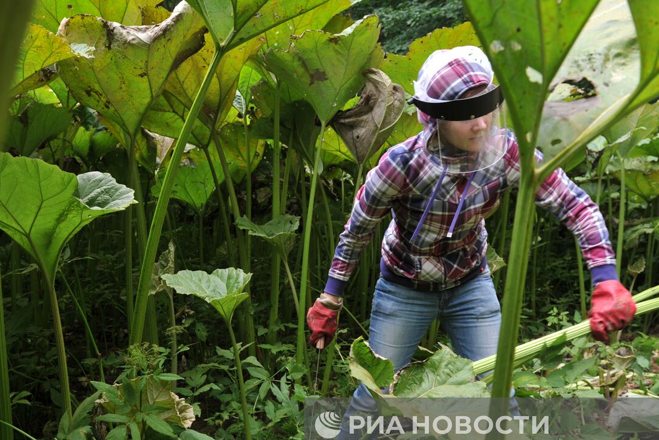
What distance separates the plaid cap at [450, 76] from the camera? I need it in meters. 2.21 meters.
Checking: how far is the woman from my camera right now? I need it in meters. 2.38 meters.
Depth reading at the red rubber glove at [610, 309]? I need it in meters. 1.96 meters.
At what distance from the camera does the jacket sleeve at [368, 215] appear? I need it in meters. 2.50 meters.
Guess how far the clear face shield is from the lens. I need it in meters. 2.25 meters.
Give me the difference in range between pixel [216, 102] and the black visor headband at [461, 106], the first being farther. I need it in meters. 0.40 meters.
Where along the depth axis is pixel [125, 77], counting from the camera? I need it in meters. 2.02 meters.
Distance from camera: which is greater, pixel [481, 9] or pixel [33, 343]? Pixel [33, 343].
